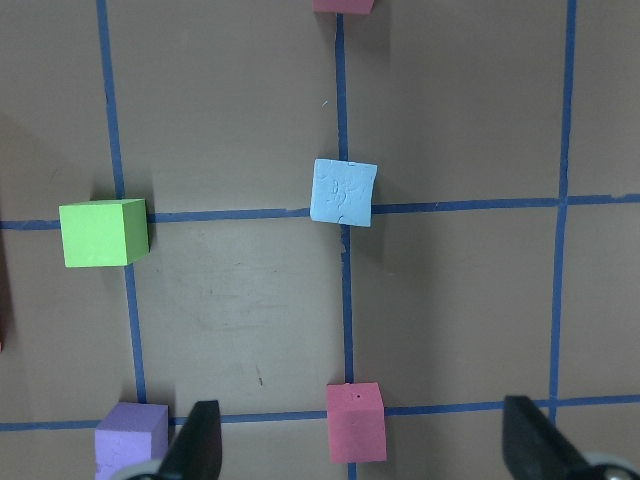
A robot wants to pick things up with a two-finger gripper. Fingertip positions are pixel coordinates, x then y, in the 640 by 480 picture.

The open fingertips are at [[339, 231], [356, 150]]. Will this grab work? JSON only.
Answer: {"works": true}

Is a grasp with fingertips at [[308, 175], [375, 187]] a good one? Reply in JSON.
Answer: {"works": true}

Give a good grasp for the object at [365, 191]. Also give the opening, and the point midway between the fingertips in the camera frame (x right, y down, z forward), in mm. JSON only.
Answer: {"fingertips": [[304, 187], [378, 195]], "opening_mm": 76, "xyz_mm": [20, -51, 472]}

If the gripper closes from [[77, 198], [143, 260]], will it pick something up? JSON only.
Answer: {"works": true}

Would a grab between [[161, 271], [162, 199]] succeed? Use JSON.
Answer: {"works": false, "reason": "misses"}

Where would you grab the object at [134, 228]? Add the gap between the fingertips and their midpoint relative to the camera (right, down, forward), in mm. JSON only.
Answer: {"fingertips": [[81, 194], [138, 265]], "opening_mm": 90, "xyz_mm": [-217, -12, 475]}

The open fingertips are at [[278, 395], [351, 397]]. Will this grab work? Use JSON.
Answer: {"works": false, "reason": "finger_hits_object"}

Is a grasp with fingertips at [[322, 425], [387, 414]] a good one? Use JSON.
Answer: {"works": true}

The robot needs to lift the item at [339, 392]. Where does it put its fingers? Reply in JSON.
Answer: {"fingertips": [[319, 420], [391, 418]]}

